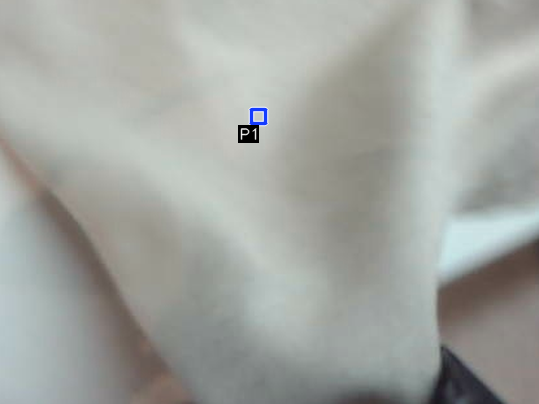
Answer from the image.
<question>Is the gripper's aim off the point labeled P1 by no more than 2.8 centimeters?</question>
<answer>Yep.</answer>
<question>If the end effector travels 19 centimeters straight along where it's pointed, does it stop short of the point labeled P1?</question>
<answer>Nope.</answer>
